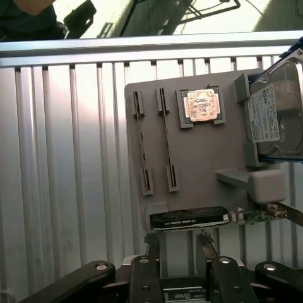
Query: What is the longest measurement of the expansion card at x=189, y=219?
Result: about 158 mm
